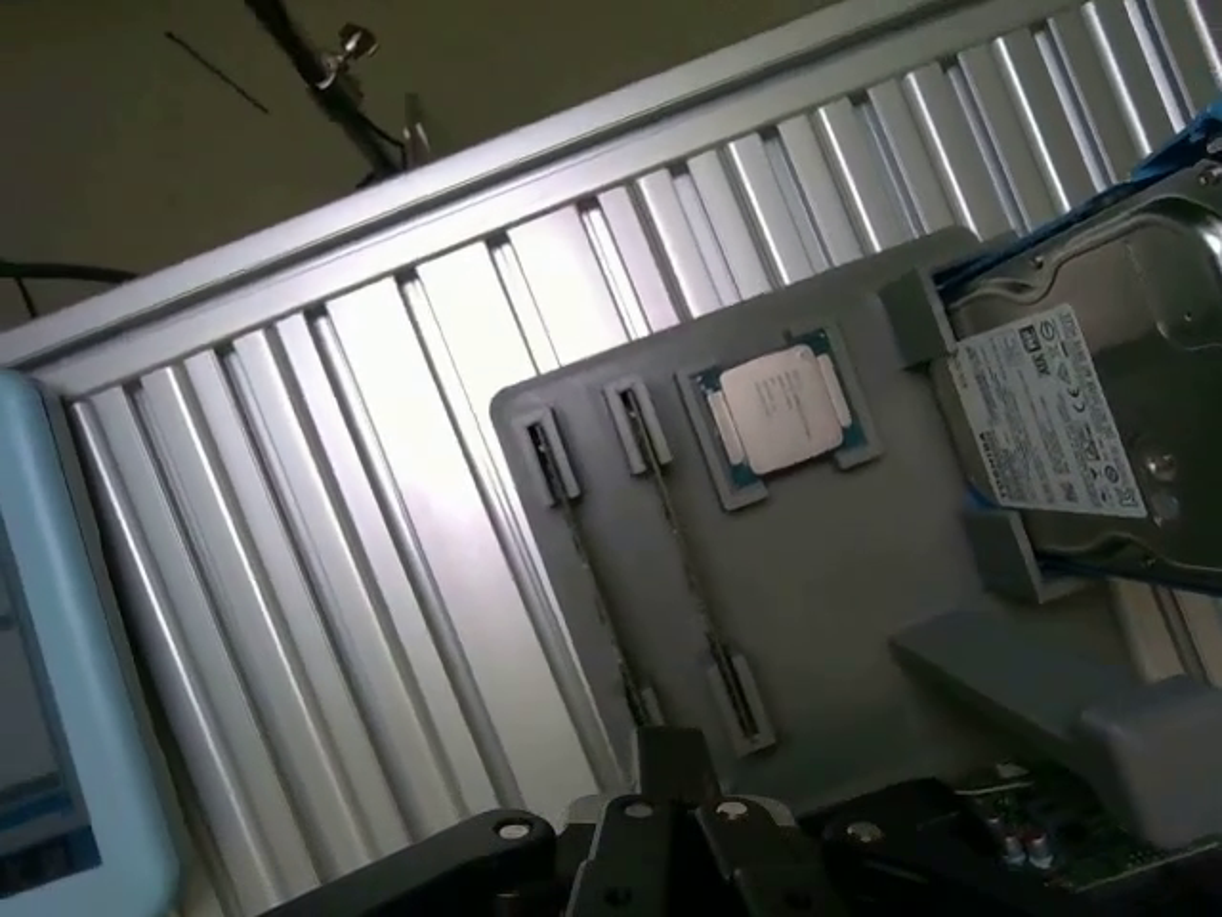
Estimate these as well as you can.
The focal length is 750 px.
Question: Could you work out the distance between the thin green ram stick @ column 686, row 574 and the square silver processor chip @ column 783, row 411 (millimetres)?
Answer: Taking depth into account, the thin green ram stick @ column 686, row 574 and the square silver processor chip @ column 783, row 411 are 73 mm apart.

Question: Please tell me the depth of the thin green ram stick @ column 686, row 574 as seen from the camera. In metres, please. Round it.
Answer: The distance between the lens and the thin green ram stick @ column 686, row 574 is 0.30 m.

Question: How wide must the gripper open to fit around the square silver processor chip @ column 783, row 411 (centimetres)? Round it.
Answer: The width of the square silver processor chip @ column 783, row 411 is 4 cm.

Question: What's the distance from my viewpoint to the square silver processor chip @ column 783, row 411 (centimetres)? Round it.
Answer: The square silver processor chip @ column 783, row 411 is at a depth of 28 cm.

